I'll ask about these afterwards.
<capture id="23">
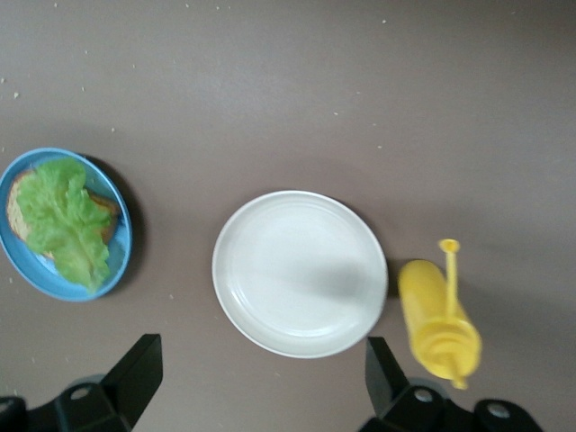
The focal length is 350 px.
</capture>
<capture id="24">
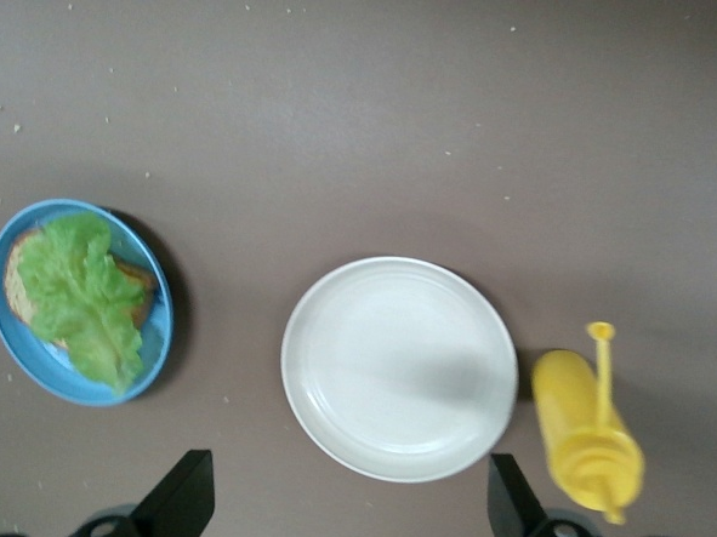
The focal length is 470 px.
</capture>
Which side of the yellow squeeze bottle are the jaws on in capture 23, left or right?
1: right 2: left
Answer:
2: left
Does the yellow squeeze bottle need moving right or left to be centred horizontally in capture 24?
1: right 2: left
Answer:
2: left
